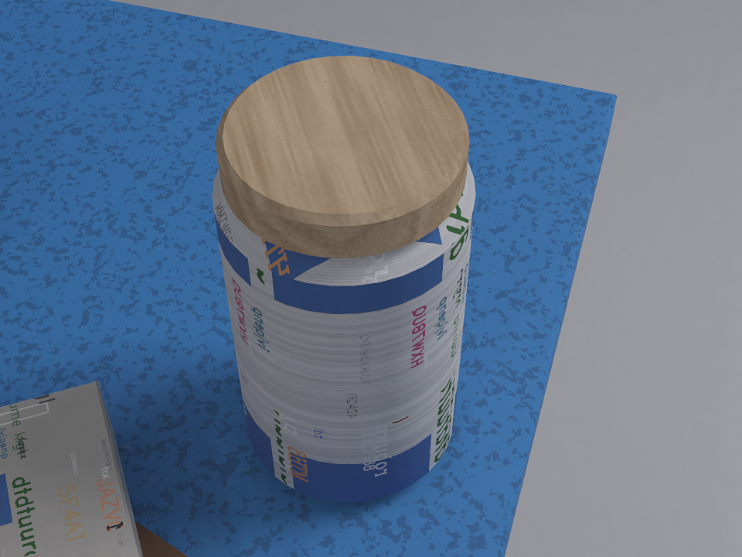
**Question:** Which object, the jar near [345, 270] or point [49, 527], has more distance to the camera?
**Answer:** Point [49, 527].

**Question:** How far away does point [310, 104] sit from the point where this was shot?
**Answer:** 286 mm.

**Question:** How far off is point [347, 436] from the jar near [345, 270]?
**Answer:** 69 mm.

